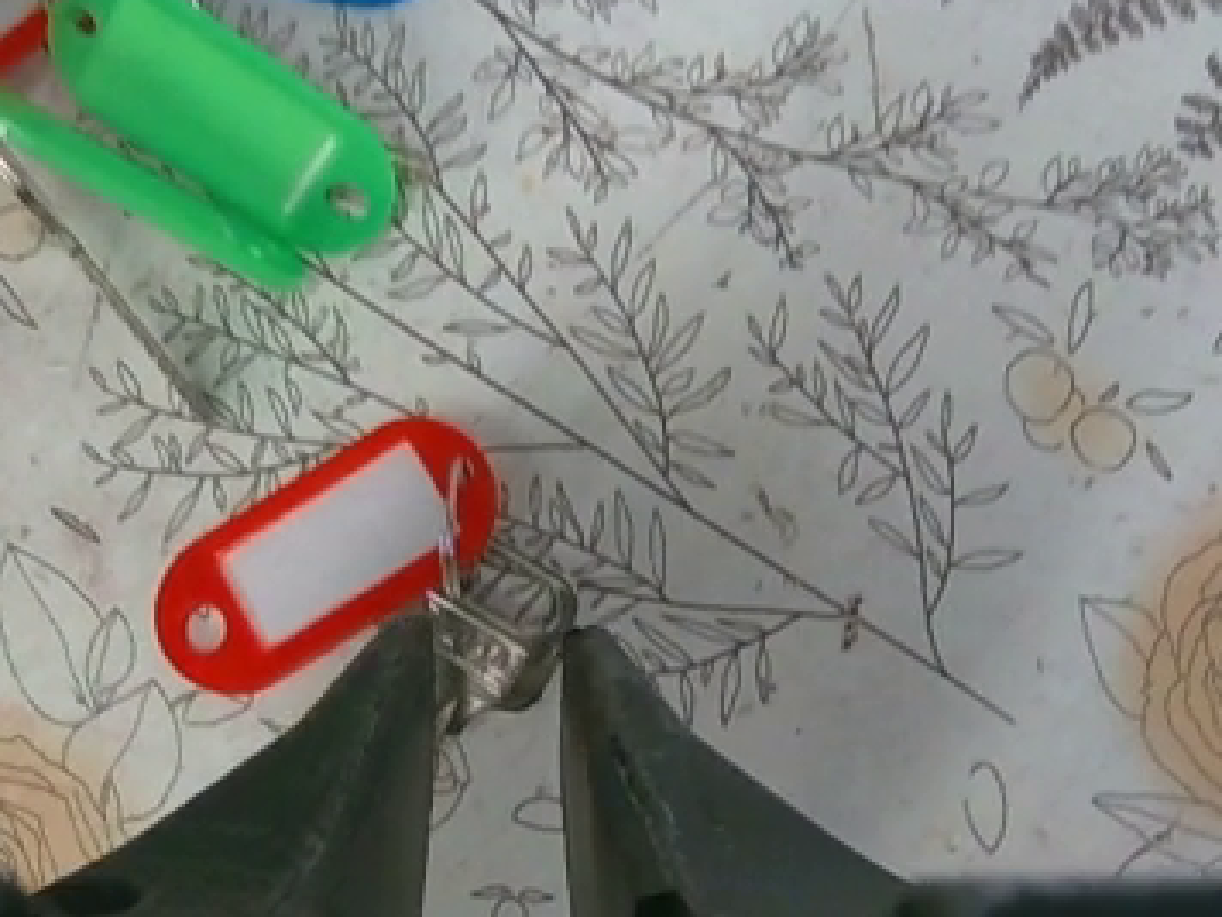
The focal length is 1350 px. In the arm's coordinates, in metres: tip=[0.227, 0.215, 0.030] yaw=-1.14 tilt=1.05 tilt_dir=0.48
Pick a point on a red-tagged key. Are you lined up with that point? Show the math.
Red-tagged key: at (338, 547)
Going straight down, the gripper lands at: (508, 669)
Offset right in the image ≈ -0.022 m
Offset up in the image ≈ 0.016 m
Image right, in the arm's axes = (cos(yaw), sin(yaw)) = (cos(-1.14), sin(-1.14)) = (0.418, -0.909)
Image up, in the arm's axes = (-sin(yaw), cos(yaw)) = (0.909, 0.418)
Move = offset right × image right + offset up × image up = -0.022 × (0.418, -0.909) + 0.016 × (0.909, 0.418) = (0.005, 0.027) m
Goal = tip + move = (0.227, 0.215) + (0.005, 0.027) = (0.232, 0.242) m
Distance to move = √(0.005² + 0.027²) = 0.027 m
Lined up (within 0.02 m)? 0.027 ≥ 0.02, so no
